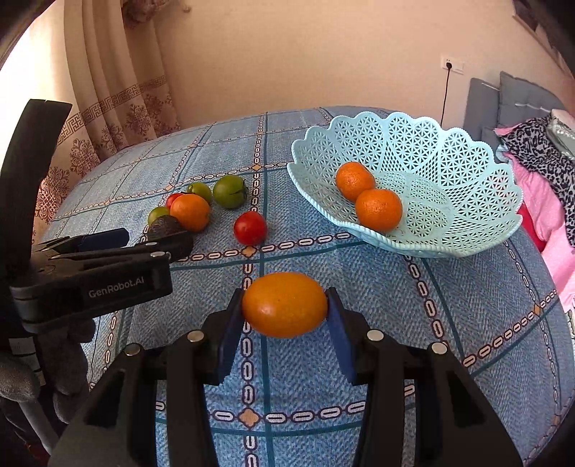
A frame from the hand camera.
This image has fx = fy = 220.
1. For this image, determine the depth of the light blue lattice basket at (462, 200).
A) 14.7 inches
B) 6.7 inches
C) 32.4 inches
B)
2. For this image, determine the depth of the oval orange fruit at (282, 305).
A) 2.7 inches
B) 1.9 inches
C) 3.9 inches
C)
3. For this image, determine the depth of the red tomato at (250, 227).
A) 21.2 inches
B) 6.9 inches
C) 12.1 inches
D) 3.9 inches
B)
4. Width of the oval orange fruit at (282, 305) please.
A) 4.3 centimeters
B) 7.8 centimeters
A)
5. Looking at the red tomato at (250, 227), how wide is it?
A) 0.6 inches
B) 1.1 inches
B)
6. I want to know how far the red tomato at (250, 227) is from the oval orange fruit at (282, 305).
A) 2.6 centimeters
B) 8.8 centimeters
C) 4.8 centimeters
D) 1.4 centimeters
B)
